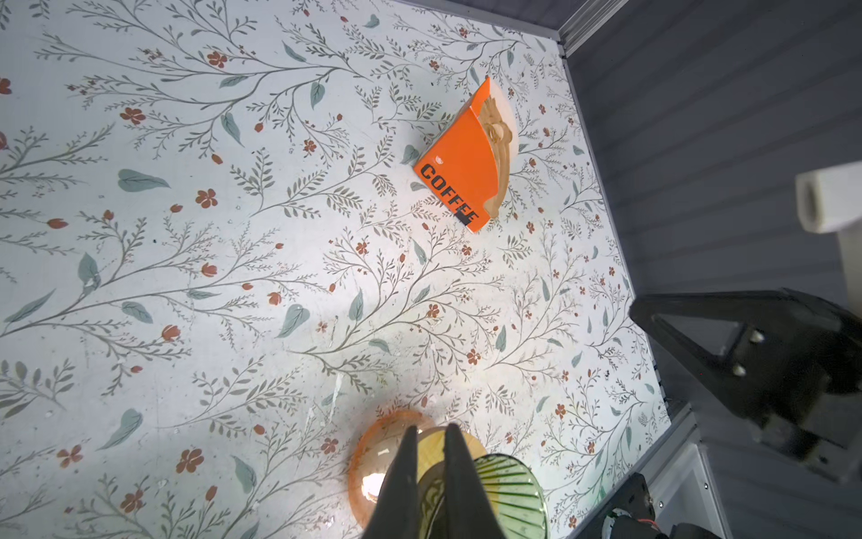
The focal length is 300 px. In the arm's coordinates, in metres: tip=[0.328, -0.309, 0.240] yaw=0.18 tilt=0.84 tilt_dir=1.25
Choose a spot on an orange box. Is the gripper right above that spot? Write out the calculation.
Orange box: pixel (456, 167)
Where the gripper would land: (316, 384)
Gap right in the picture ~ 0.120 m
Gap up in the picture ~ 0.212 m
Picture right, in the arm's axes = (cos(yaw), sin(yaw)) = (cos(0.18), sin(0.18)) = (0.984, 0.179)
Picture up, in the arm's axes = (-sin(yaw), cos(yaw)) = (-0.179, 0.984)
Move = gap right * picture right + gap up * picture up = 0.120 * (0.984, 0.179) + 0.212 * (-0.179, 0.984) = (0.080, 0.230) m
New position = tip + move = (0.328, -0.309) + (0.080, 0.230) = (0.408, -0.079) m
Length of the move = sqrt(0.080**2 + 0.230**2) = 0.244 m
Lined up (within 0.02 m)? 0.244 >= 0.02, so no
